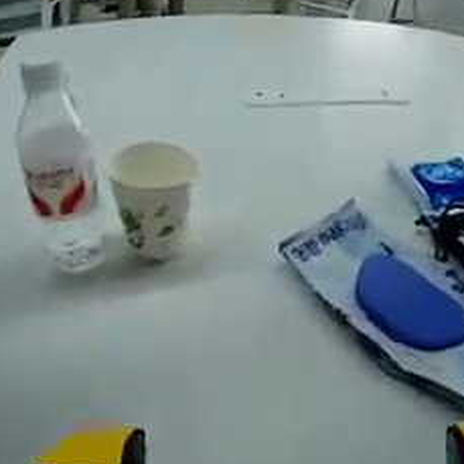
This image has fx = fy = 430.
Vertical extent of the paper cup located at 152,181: 3.3 in
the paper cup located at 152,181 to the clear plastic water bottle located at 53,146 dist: 3.7 in
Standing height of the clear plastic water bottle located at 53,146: 6.6 in
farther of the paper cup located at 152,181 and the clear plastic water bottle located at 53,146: the paper cup
